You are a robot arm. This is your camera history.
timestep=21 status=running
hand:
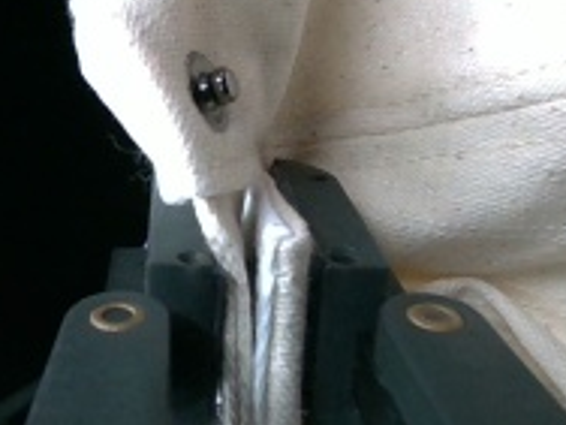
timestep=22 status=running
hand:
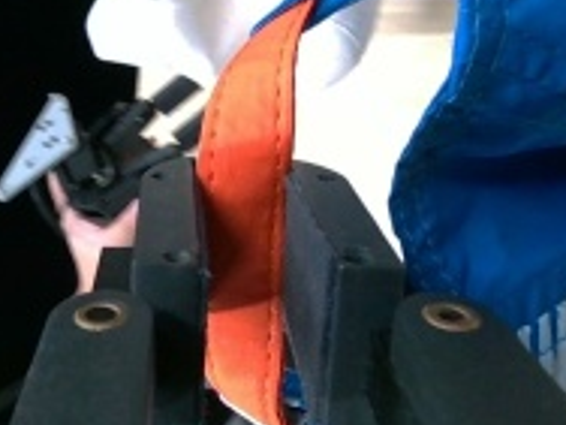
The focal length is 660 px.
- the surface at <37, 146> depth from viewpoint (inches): 18.7
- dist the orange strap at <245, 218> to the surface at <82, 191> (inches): 16.0
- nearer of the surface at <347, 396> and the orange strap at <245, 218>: surface at <347, 396>
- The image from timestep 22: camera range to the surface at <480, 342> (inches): 2.8
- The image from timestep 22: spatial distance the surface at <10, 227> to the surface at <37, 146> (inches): 32.9
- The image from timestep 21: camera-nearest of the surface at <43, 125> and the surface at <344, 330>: surface at <344, 330>
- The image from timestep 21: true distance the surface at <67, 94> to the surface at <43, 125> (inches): 2.8
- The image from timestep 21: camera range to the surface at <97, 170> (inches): 46.8
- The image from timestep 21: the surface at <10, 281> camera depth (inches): 44.6
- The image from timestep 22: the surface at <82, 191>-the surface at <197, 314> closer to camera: surface at <197, 314>
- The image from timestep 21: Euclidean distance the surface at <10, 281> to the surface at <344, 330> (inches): 46.0
